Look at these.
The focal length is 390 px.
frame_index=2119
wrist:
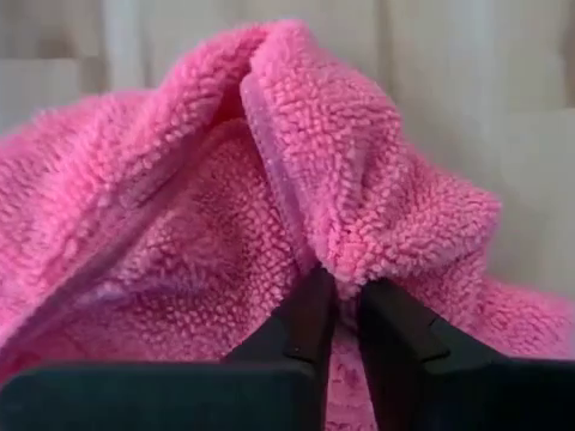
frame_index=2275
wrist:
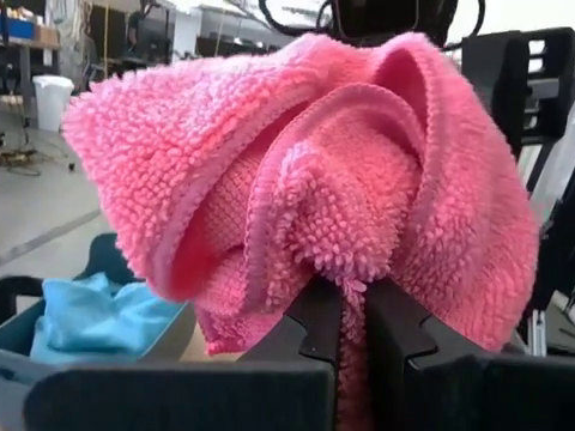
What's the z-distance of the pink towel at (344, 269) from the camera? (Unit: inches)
3.5 inches
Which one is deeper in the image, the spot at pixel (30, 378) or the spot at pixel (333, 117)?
the spot at pixel (30, 378)
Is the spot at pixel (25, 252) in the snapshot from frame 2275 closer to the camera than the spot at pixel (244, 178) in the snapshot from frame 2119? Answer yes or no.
no
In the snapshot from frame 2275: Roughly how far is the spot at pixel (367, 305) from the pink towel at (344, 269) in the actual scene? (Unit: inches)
0.4 inches
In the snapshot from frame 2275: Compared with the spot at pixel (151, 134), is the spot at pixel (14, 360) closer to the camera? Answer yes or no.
no
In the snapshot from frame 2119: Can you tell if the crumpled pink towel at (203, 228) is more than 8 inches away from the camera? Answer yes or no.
no
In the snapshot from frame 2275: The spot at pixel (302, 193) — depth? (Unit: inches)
3.6 inches
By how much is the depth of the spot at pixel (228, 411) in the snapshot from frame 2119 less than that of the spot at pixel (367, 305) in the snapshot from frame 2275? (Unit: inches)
1.8 inches
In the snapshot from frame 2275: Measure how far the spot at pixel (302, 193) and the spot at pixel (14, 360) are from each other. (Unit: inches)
15.0 inches
